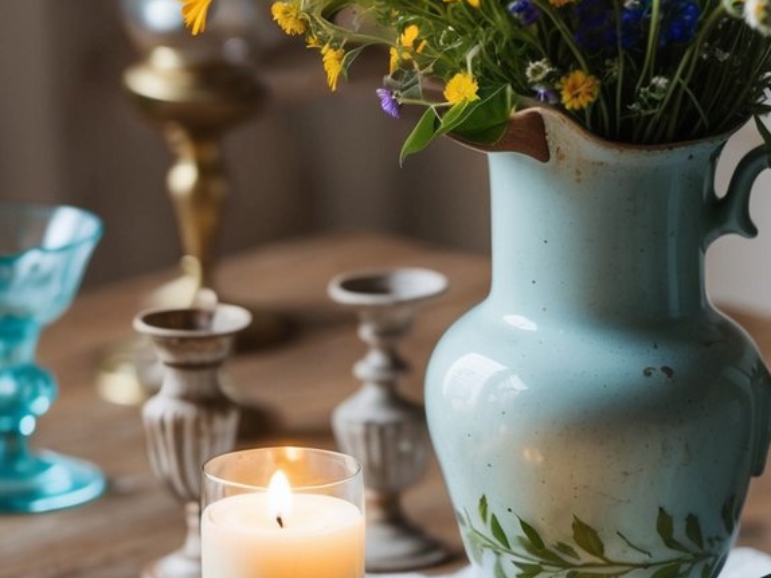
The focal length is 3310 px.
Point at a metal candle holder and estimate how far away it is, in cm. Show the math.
Position in the image: (387, 411)
Endpoints: (380, 272), (394, 566)
Size in the image = sqrt((394 - 380)^2 + (566 - 272)^2) = 294 px
Actual size: about 14.2 cm
Depth = focal length * actual size / size in the image = 3310 * 14.2 / 294 = 159.9 cm
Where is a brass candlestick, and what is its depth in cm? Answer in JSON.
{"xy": [180, 92], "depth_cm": 189.1}
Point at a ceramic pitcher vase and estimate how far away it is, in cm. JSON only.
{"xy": [613, 381], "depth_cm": 138.4}
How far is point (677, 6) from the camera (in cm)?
133.8
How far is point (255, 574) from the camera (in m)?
1.344
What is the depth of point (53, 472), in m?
1.697
